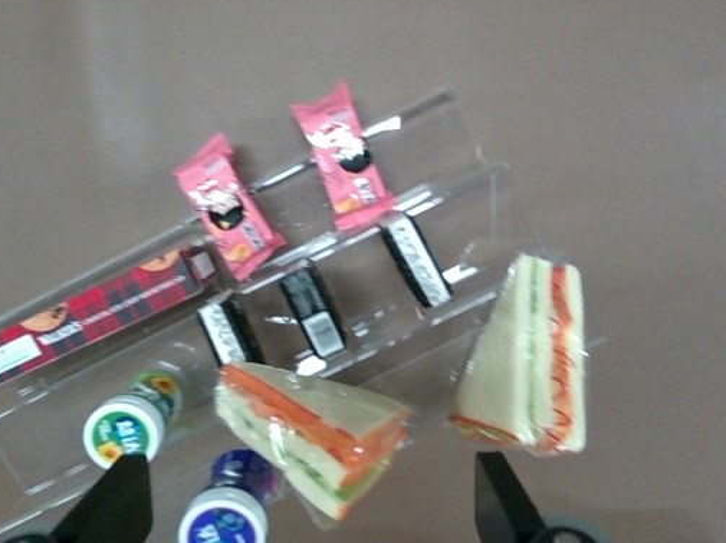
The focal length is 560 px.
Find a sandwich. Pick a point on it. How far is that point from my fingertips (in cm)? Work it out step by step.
Where the fingertips would meet: pixel (318, 458), depth ≈ 15.5 cm
Sandwich: pixel (328, 433), depth ≈ 35.2 cm
Forward = object depth - fingertip depth = 35.2 - 15.5 = 19.7 cm
Right of the fingertips ≈ -0.6 cm
Down from the fingertips ≈ 5.2 cm
Distance = sqrt(forward^2 + right^2 + down^2) = sqrt(19.7^2 + (-0.6)^2 + 5.2^2) = 20.4 cm
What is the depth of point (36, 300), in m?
0.564
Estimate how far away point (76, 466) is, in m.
0.570
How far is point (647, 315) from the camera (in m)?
0.581
